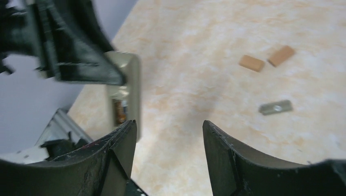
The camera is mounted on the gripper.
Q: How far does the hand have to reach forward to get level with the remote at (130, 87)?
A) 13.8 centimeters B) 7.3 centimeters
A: B
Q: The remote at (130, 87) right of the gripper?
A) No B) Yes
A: A
